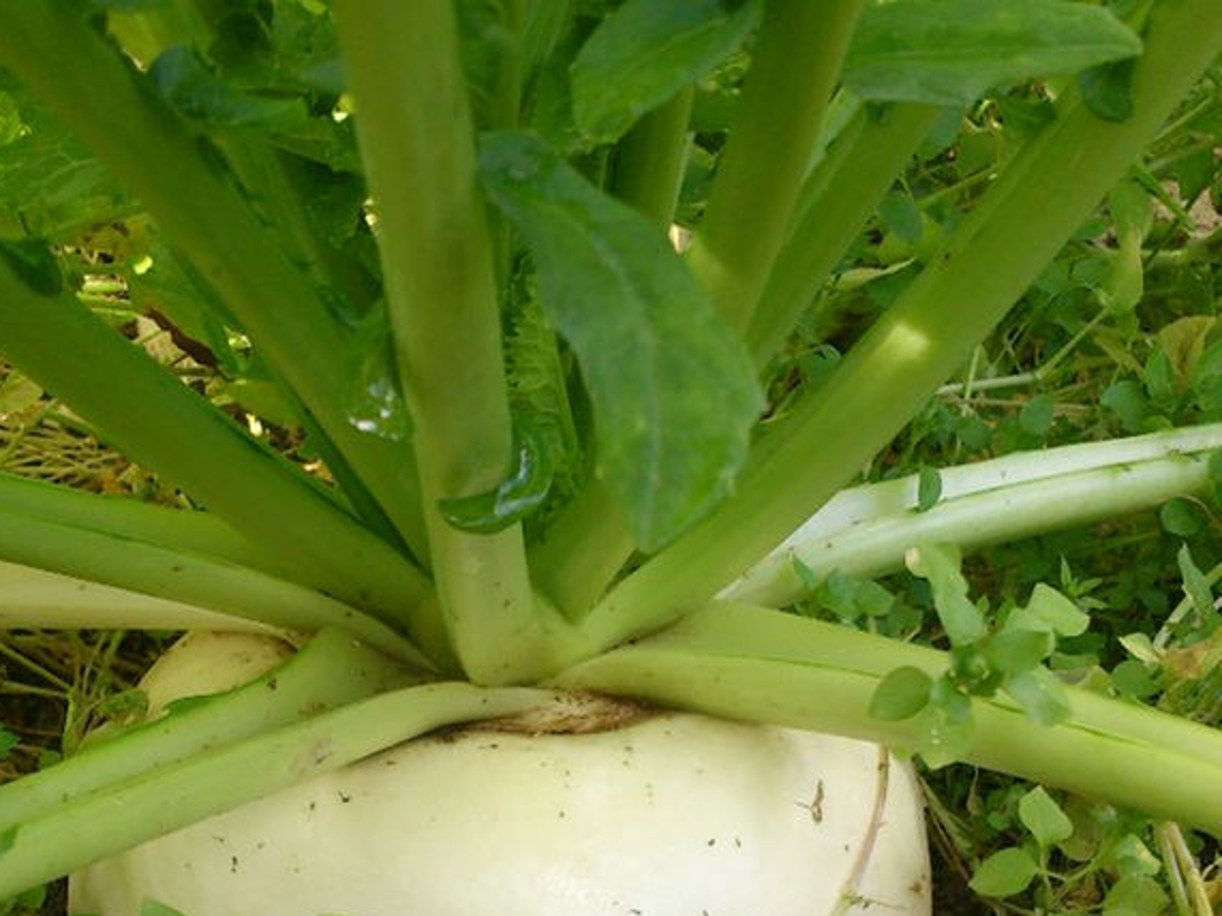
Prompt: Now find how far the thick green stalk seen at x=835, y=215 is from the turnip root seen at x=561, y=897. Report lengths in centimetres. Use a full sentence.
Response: A straight line from the turnip root seen at x=561, y=897 to the thick green stalk seen at x=835, y=215 would be 14.0 cm long.

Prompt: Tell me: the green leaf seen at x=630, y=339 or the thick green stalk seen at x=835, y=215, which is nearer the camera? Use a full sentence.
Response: When the green leaf seen at x=630, y=339 and the thick green stalk seen at x=835, y=215 are compared by distance to the camera, the closer is the green leaf.

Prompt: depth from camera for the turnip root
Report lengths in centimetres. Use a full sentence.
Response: The estimated depth of the turnip root from the camera is 54.1 cm.

